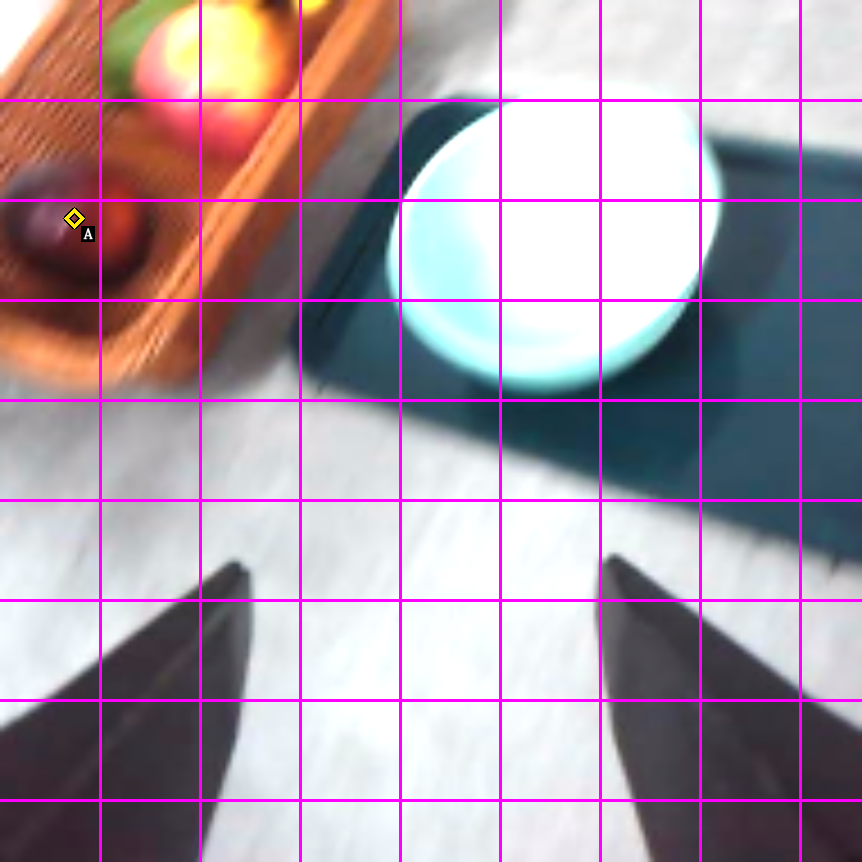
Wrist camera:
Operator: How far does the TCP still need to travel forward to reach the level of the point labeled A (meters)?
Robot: 0.345 metres.
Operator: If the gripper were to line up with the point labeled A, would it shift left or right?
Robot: Left.
